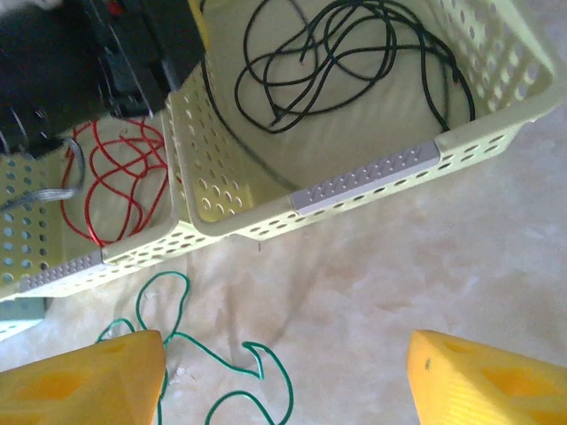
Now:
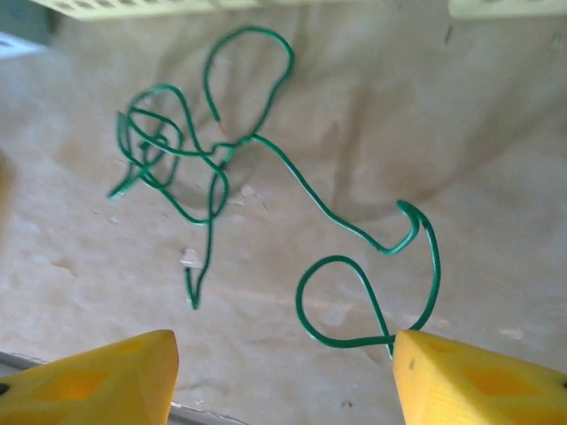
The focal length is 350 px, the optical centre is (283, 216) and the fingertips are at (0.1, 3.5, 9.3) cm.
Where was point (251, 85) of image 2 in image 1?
[169, 303]
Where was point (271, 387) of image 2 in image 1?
out of view
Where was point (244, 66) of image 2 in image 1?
[164, 293]
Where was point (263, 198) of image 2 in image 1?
[191, 372]
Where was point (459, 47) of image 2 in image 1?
[266, 251]
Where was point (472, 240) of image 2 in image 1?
[313, 352]
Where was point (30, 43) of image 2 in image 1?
[31, 321]
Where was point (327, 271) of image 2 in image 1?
[241, 409]
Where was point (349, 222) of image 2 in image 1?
[244, 368]
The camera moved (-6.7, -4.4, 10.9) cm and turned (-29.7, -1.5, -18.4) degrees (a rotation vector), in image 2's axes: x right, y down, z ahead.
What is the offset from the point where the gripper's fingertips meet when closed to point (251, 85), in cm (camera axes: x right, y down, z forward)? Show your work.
In image 1: (169, 303)
Lens distortion: small
Without the rotation = (169, 303) rotated by (29.7, 1.5, 18.4) degrees = (183, 80)
Shift in x = 183 - 251 = -68 px
Pixels from centre = 183 - 283 = -100 px
Depth = (focal length * move right - pixels from centre * move ahead) / shift = (350 * (-6.7) - (-100) * 10.9) / (-68) = (-2345 - (-1090)) / (-68) = -1255 / (-68) = 18.5 cm
Right of the camera = (x - centre x) * depth / focal length = (251 - 283) * 18.5 / 350 = -1.7 cm
Down from the camera = (y - centre y) * depth / focal length = (85 - 216) * 18.5 / 350 = -6.9 cm
From the fingertips = (right, down, depth) - fingertips = (-1.7, -6.9, 18.5) - (0.1, 3.5, 9.3) = (-1.8, -10.4, 9.2) cm
Between the fingers? no
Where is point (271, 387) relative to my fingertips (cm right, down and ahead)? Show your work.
In image 1: out of view, so can't triangulate
Estimated depth: about 20.1 cm
Right of the camera = (x - centre x) * depth / focal length = (271 - 283) * 20.1 / 350 = -0.7 cm
Down from the camera = (y - centre y) * depth / focal length = (387 - 216) * 20.1 / 350 = 9.8 cm
From the fingertips = (right, down, depth) - fingertips = (-0.7, 9.8, 20.1) - (0.1, 3.5, 9.3) = (-0.8, 6.3, 10.8) cm
Between the fingers? no
